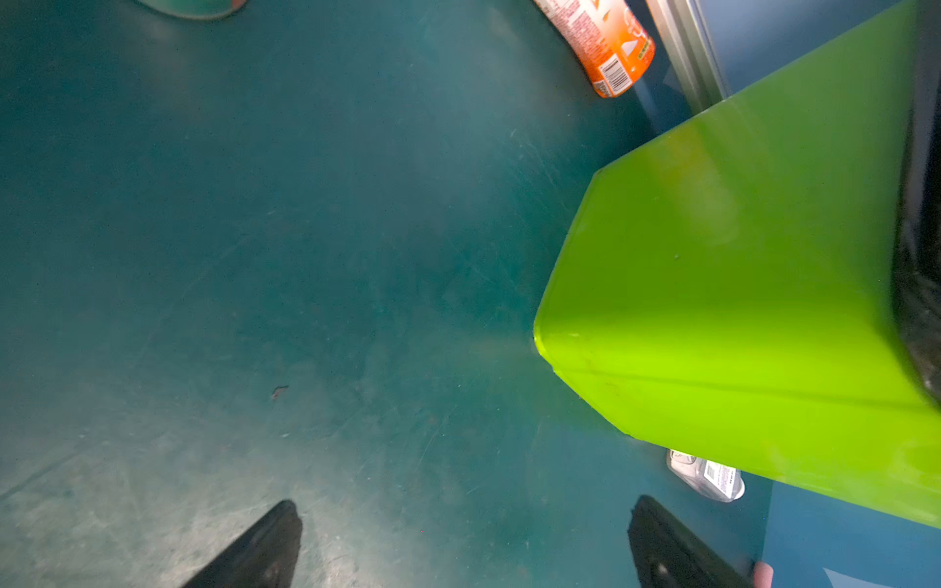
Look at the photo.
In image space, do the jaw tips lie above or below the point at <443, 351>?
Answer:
below
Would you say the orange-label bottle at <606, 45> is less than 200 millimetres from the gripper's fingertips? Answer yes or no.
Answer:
no
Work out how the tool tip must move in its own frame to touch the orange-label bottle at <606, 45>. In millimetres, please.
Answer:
142 millimetres to the right, 168 millimetres up and 333 millimetres forward
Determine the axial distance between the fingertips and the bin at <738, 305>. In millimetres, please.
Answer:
101 millimetres
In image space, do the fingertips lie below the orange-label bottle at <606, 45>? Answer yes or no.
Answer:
yes
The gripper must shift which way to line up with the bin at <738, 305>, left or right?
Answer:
right
